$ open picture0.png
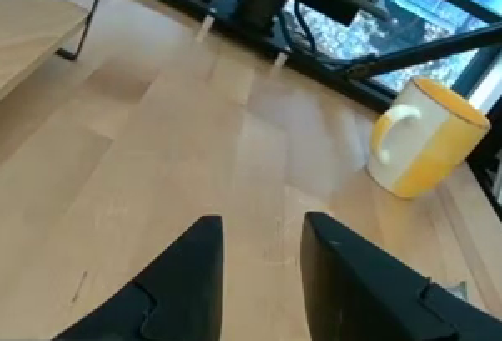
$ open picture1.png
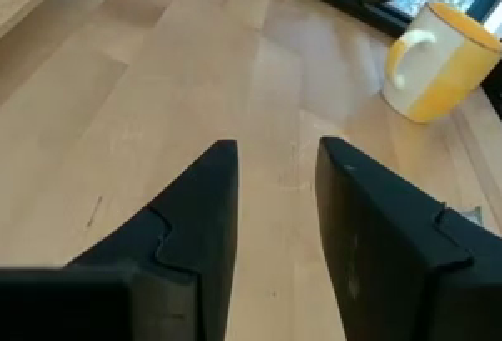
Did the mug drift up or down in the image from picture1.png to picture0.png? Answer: down
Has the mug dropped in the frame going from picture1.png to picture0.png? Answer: yes
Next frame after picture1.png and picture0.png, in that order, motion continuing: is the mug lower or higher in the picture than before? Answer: lower
